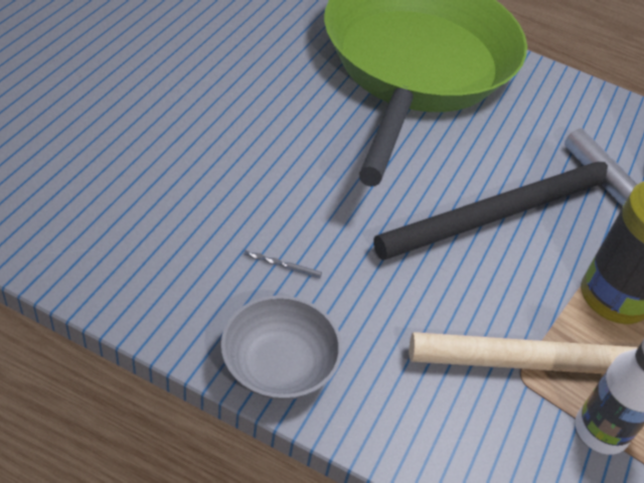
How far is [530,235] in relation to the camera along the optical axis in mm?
831

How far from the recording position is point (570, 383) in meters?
0.718

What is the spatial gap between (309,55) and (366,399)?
0.457m

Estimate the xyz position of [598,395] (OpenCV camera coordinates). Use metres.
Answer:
(0.218, 0.122, 0.651)

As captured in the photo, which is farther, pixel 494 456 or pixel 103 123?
pixel 103 123

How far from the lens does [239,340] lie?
0.699m

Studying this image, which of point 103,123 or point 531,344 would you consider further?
point 103,123

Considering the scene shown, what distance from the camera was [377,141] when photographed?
0.798 meters

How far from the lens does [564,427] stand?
0.692 metres

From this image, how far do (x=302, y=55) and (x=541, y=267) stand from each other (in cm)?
38.1

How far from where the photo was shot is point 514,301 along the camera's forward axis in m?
0.774

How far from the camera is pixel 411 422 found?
0.679m

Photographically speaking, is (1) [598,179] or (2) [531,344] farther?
(1) [598,179]

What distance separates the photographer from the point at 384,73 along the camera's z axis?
96.7 centimetres

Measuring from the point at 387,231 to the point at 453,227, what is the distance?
0.067 metres

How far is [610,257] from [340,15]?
1.489 feet

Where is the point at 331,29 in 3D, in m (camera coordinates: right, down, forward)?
(0.011, -0.244, 0.960)
